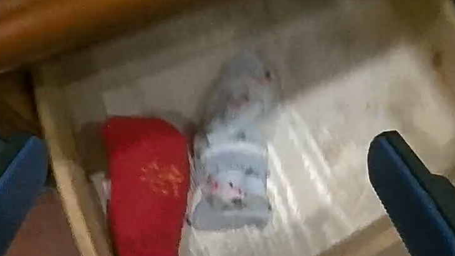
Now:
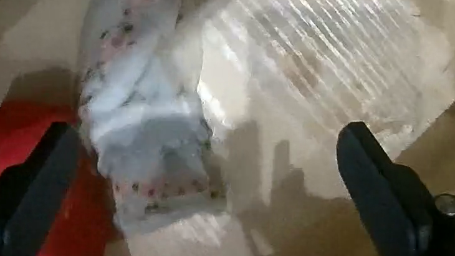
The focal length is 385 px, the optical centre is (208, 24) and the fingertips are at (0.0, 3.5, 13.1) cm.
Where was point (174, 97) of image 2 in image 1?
[259, 145]
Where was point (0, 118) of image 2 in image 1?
[143, 124]
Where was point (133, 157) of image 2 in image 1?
[232, 167]
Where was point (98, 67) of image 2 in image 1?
[221, 113]
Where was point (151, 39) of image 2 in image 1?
[257, 107]
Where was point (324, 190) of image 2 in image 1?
[330, 229]
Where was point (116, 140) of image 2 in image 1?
[223, 156]
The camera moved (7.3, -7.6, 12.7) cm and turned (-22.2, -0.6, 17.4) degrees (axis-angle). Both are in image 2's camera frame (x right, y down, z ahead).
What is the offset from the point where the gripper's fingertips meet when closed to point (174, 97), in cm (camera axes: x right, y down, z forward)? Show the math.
Same point in image 1: (259, 145)
Lens distortion: small
Corrected for the turn = (259, 145) rotated by (22.2, 0.6, -17.4) degrees = (272, -26)
Shift in y = -26 − 97 = -123 px
Pixels from centre = -26 − 24 = -50 px
Depth = (focal length × move down − pixels from centre × move ahead) / shift = (385 × (-7.6) − (-50) × 12.7) / (-123) = (-2926 − (-635)) / (-123) = -2291 / (-123) = 18.6 cm
Right of the camera = (x − centre x) × depth / focal length = (174 − 208) × 18.6 / 385 = -1.6 cm
Down from the camera = (y − centre y) × depth / focal length = (97 − 24) × 18.6 / 385 = 3.5 cm
Offset = (right, down, depth) − fingertips = (-1.6, 3.5, 18.6) − (0.0, 3.5, 13.1) = (-1.6, 0.0, 5.5) cm
Between the fingers? no
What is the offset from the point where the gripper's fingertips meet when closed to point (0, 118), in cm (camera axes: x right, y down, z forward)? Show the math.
Same point in image 1: (143, 124)
Lens distortion: too large to triangulate
Depth ≈ 17.6 cm
Right of the camera ≈ -10.9 cm
Down from the camera ≈ 4.9 cm
Offset = (right, down, depth) − fingertips = (-10.9, 4.9, 17.6) − (0.0, 3.5, 13.1) = (-10.9, 1.4, 4.5) cm
Between the fingers? no
